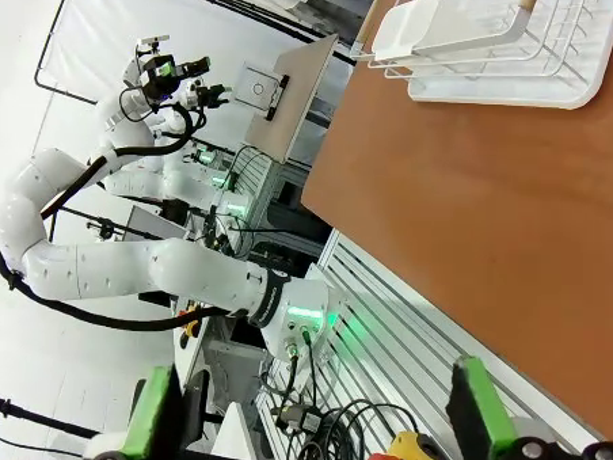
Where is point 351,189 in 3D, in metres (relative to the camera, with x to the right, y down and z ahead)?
(0.092, -0.083, 0.996)

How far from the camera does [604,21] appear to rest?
46.2 cm

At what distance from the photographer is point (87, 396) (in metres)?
2.871

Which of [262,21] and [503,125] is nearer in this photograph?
[503,125]

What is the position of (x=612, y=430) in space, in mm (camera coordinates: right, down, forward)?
(251, 163, 324)

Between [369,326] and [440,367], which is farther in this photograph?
[369,326]

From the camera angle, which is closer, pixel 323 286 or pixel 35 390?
pixel 323 286

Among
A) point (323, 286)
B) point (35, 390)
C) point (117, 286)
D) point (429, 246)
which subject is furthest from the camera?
point (35, 390)

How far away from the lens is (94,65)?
3.102 meters

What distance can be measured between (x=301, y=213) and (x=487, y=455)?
217.8 centimetres

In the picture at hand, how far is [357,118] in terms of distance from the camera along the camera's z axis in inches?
43.37

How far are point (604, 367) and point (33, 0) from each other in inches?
152.36

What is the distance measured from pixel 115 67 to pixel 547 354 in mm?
3389

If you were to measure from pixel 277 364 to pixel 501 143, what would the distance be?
753 millimetres

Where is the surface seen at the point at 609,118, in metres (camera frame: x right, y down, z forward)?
(0.313, -0.119, 0.433)

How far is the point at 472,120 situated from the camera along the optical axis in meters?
0.683

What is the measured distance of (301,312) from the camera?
99.9 centimetres

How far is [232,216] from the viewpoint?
2.198 m

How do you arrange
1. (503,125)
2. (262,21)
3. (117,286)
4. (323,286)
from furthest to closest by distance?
(262,21)
(323,286)
(117,286)
(503,125)

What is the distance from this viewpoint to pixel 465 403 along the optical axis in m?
0.118

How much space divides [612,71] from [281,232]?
1.744 m

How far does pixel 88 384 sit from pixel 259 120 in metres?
2.065

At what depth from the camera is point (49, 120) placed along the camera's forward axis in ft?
10.471
